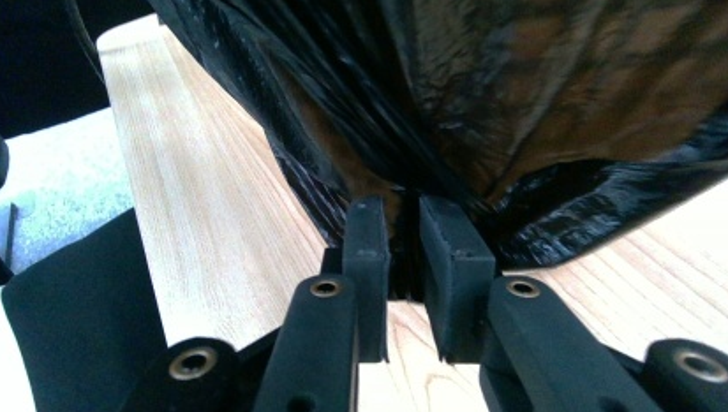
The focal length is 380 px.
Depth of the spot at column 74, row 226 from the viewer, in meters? roughly 1.151m
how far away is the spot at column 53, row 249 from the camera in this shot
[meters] roughly 1.109m
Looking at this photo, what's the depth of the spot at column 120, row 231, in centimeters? roughly 33.4cm
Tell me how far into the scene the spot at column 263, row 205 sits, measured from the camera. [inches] roughly 9.2in
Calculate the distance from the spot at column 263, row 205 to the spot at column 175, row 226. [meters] roughly 0.055m
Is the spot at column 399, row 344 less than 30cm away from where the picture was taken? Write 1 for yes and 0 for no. 1
